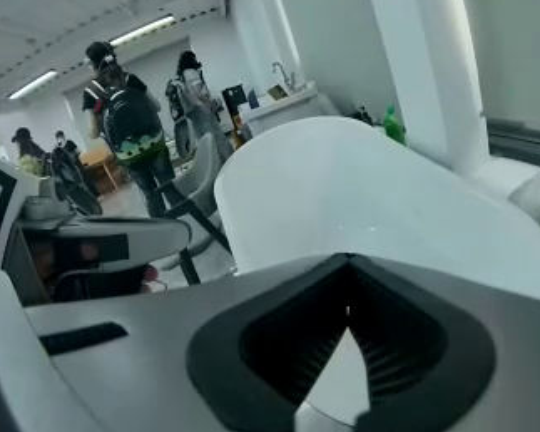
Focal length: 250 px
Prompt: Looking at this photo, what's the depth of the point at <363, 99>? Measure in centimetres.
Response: That's 124.6 cm.

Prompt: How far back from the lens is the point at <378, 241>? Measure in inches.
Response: 41.0 in from the camera.

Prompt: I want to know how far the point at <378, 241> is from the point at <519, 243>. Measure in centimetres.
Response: The distance is about 68.3 cm.

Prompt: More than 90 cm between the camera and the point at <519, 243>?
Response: no

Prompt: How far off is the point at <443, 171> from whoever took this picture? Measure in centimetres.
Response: It's 58.7 cm away.

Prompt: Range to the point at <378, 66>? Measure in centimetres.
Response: About 94.2 cm.

